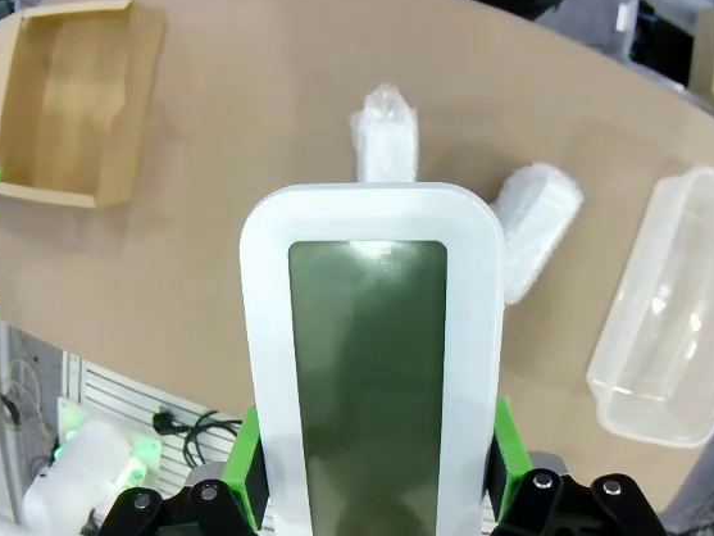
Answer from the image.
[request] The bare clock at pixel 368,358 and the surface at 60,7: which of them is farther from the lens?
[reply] the surface at 60,7
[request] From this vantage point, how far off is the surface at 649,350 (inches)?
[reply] 21.5 inches
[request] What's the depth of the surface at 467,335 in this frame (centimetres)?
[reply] 10.7 centimetres
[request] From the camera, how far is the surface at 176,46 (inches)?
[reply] 20.0 inches
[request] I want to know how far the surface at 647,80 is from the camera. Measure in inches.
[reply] 18.8 inches
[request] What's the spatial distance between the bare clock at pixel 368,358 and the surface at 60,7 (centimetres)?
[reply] 57.3 centimetres
